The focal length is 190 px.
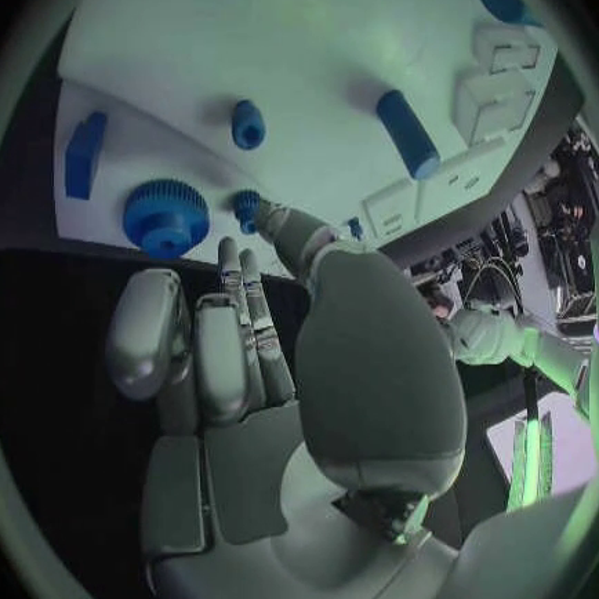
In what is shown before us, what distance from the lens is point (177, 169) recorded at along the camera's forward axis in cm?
8.3

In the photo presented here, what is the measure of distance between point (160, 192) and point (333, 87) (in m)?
0.100

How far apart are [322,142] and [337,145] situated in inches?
0.42

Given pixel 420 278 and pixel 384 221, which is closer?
pixel 384 221

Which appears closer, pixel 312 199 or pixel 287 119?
pixel 287 119

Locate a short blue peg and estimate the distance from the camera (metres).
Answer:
(249, 123), 0.055 metres

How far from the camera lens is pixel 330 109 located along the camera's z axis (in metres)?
0.072

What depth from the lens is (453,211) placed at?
0.812 ft

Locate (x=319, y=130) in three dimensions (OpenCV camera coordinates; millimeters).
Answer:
(11, -71, 82)

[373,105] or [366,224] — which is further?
[366,224]

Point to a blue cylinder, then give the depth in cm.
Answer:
(409, 133), 6.4 cm

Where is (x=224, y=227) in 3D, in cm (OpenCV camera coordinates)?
(-6.4, -4.9, 14.8)

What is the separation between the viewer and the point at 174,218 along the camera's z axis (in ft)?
0.309

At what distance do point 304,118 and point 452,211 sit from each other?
1.043ft

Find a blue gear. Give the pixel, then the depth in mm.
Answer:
(166, 217), 90 mm

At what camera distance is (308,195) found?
0.136 metres

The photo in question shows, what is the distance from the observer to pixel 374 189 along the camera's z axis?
161 mm

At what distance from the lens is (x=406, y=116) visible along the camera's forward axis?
6.3 cm

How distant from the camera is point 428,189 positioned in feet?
0.542

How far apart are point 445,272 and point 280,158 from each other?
1597 millimetres

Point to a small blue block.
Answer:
(83, 156)
